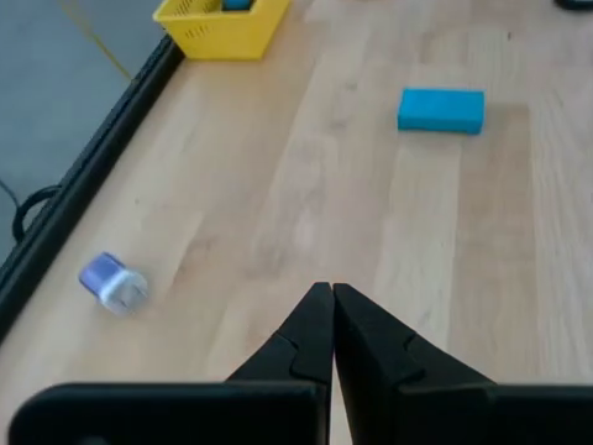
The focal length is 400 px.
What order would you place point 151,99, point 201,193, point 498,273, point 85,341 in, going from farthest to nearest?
point 151,99 > point 201,193 > point 85,341 > point 498,273

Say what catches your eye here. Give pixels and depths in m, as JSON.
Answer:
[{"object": "purple roll", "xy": [114, 281], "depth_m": 0.261}]

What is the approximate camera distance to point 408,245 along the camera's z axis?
0.881 ft

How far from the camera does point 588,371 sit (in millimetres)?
208

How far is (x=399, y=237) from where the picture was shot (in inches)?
10.76

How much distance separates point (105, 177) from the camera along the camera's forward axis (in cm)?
36.3

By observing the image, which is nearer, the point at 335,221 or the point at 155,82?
the point at 335,221

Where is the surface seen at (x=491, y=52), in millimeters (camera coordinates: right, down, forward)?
(175, -152, 360)

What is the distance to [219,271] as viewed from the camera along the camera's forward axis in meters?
0.285

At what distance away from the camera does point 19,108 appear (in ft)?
6.630

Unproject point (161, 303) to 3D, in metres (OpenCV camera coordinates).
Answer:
(-0.095, 0.057, 0.280)

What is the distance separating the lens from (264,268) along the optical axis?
0.280 meters

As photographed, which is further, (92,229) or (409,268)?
(92,229)

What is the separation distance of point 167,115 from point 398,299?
0.290 metres

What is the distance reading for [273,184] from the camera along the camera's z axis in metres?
0.322

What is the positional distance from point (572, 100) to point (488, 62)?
3.05 inches

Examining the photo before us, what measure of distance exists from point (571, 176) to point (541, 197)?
0.091 ft

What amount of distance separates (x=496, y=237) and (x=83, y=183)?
32.8 cm
